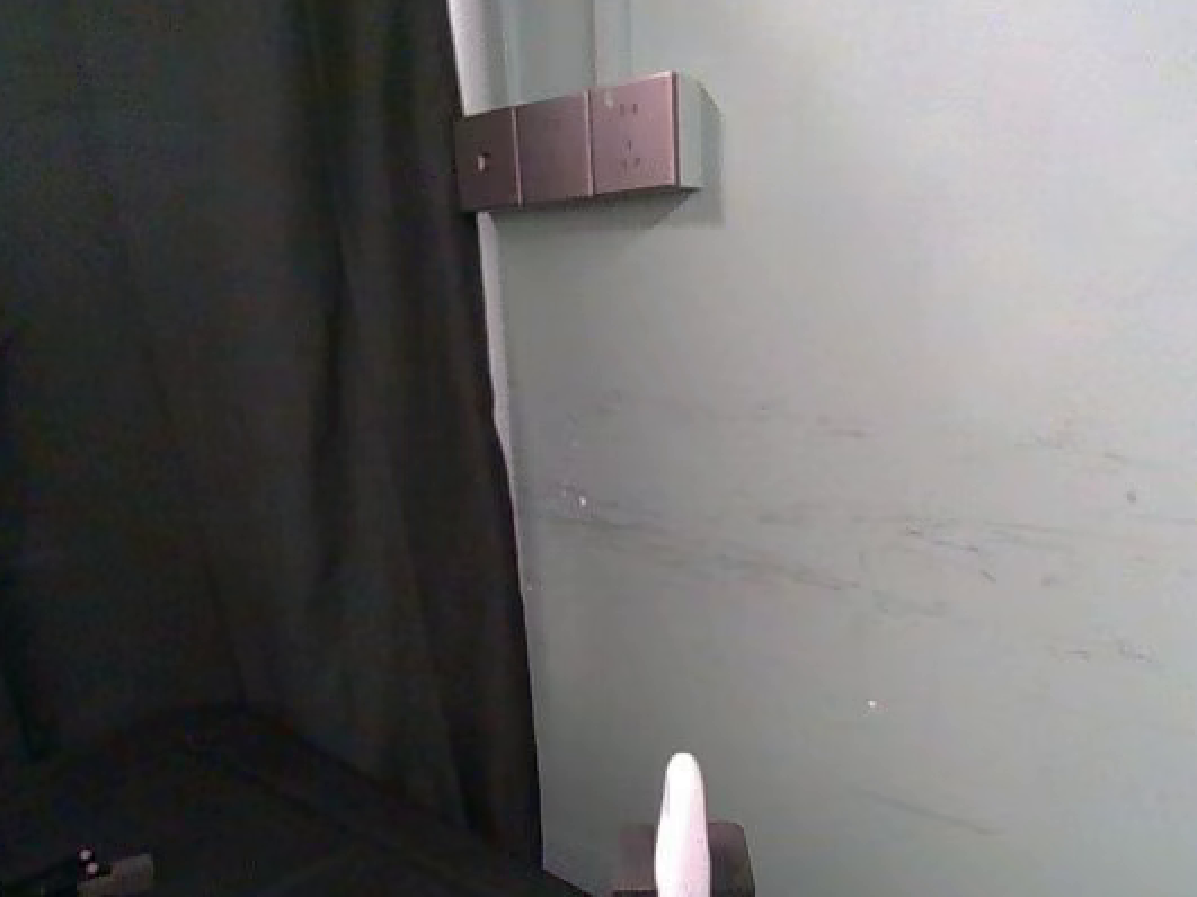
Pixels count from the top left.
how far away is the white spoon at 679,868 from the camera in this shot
Roughly 14.1 cm.
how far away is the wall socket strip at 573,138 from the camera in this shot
Roughly 78.0 cm.
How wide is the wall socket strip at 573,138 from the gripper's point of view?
roughly 8.7 cm
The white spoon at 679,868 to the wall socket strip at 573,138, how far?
I get 75.0 cm.
